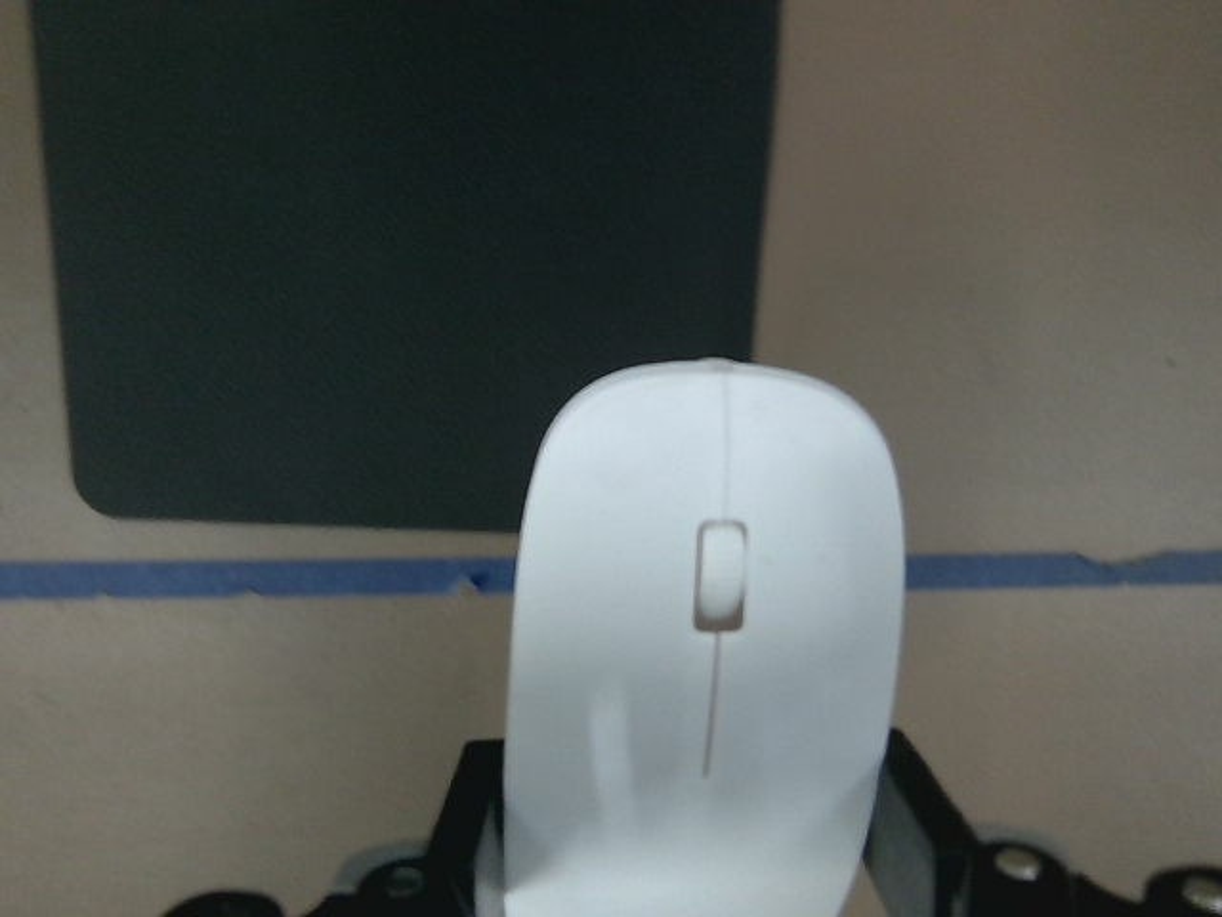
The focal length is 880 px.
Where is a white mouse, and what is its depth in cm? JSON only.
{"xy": [711, 597], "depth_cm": 13.2}
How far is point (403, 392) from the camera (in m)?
0.210
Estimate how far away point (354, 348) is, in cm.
20.6
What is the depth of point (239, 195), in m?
0.196
